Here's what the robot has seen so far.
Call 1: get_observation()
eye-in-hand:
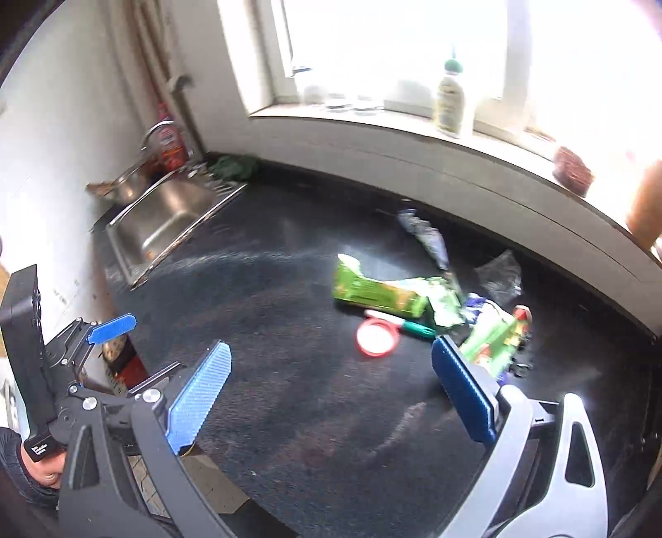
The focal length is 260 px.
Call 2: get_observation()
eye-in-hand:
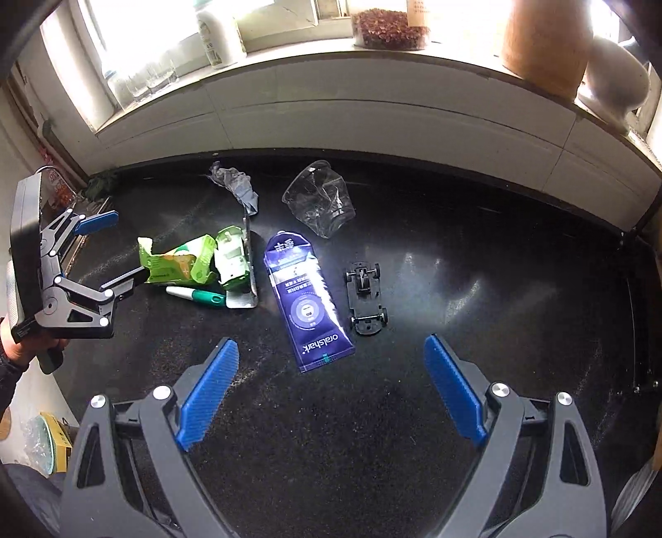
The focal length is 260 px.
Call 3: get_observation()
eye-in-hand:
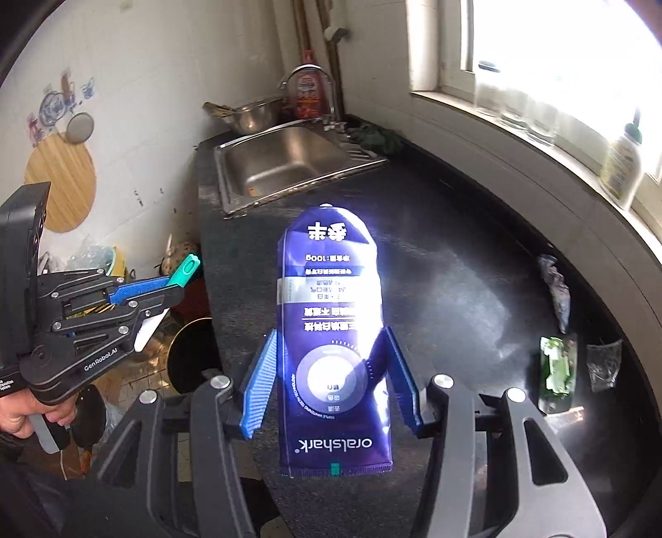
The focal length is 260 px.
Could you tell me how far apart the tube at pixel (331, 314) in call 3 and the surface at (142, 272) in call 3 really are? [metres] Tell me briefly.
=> My estimate is 1.500 meters.
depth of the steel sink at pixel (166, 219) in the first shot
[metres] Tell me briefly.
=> Close to 0.843 meters.
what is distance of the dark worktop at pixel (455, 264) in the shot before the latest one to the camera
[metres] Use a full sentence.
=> The camera is 0.250 meters from the dark worktop at pixel (455, 264) in the shot before the latest one.
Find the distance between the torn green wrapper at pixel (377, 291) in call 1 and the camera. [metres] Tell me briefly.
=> About 0.336 meters.
